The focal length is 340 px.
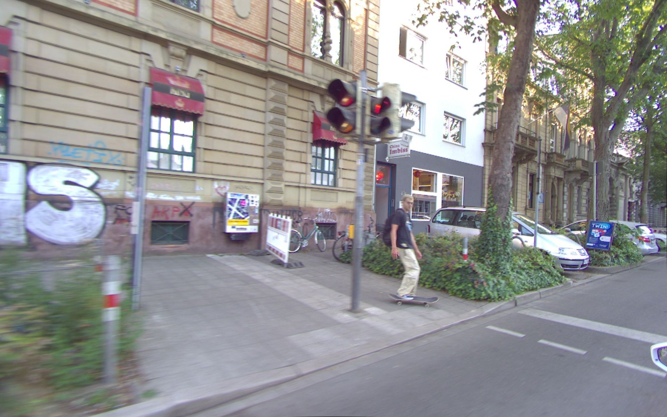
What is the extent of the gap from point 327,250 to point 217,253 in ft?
10.6

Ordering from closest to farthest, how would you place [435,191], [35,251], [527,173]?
[35,251] < [435,191] < [527,173]

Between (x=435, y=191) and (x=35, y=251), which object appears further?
(x=435, y=191)

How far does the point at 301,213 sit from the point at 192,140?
12.3ft

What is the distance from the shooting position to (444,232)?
10647 mm

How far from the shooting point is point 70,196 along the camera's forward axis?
7208 millimetres

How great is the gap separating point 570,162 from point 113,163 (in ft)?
95.6

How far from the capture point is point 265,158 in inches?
393

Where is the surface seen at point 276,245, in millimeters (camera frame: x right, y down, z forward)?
(-1495, 833, 8531)

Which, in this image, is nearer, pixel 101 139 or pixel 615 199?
pixel 101 139

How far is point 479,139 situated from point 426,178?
11.3 feet

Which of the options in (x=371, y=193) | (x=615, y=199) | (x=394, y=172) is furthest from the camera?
(x=615, y=199)

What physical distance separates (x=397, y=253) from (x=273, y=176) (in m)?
5.65

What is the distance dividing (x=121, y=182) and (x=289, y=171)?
14.8 ft

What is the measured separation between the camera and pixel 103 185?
25.0 ft

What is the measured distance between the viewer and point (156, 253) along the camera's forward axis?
8.22m

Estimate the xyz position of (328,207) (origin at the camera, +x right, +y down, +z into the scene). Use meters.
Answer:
(-0.25, -0.11, 11.49)

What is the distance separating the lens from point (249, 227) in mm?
9457

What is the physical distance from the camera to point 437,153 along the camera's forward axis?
15801 mm

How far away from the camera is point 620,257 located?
37.3 ft

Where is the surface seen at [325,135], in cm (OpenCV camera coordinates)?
(-34, -231, 1091)

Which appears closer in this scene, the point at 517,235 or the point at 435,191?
the point at 517,235

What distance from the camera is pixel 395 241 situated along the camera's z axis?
5.60 m
